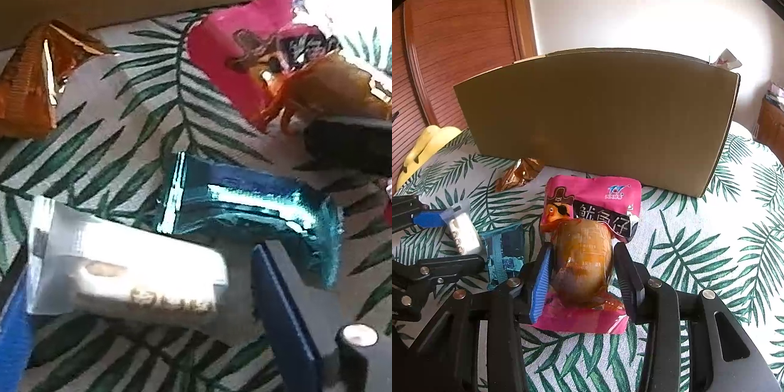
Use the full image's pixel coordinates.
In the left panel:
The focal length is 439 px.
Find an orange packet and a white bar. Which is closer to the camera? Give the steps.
Orange packet: pixel (35, 85), depth ≈ 14.8 cm
White bar: pixel (131, 273), depth ≈ 10.4 cm
Comparison: 10.4 < 14.8
Answer: white bar
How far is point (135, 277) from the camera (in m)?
0.104
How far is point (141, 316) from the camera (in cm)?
10.3
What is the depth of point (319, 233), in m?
0.124
